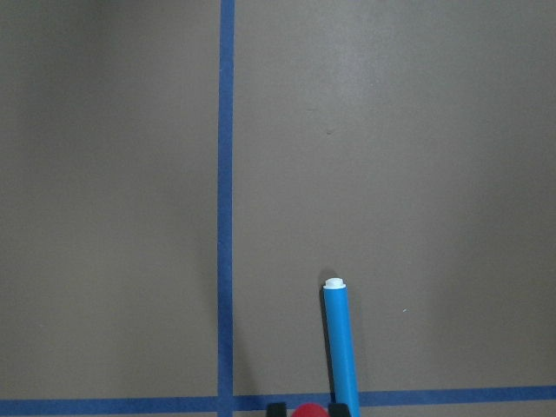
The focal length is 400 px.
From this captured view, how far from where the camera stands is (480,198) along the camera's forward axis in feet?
0.980

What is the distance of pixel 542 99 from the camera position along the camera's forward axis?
31.0 cm

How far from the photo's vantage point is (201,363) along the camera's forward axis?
0.269m

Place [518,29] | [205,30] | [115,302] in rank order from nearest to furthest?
[115,302]
[205,30]
[518,29]

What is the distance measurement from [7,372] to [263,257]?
18.1 cm

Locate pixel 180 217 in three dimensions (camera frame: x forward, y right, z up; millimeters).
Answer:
(277, -67, -5)

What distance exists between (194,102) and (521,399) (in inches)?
12.45

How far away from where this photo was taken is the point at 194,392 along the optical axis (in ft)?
0.876

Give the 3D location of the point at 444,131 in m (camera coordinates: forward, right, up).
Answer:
(0.300, 0.124, 0.058)

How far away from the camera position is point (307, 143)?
0.951 feet

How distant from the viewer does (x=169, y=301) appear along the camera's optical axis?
0.890 feet

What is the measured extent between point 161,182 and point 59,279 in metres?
0.092

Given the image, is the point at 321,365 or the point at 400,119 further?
the point at 400,119

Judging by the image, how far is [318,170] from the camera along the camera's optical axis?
11.37 inches

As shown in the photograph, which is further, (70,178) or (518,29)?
(518,29)

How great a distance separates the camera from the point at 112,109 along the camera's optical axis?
0.915 ft

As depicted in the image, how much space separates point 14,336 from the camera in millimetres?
260

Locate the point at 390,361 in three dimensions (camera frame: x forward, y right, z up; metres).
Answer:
(0.282, 0.079, -0.106)

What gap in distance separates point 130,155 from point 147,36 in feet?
0.283

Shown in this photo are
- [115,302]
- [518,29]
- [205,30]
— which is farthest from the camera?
[518,29]

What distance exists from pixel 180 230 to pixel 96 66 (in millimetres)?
129

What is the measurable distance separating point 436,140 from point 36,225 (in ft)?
0.940

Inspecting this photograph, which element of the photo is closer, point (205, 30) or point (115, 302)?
point (115, 302)
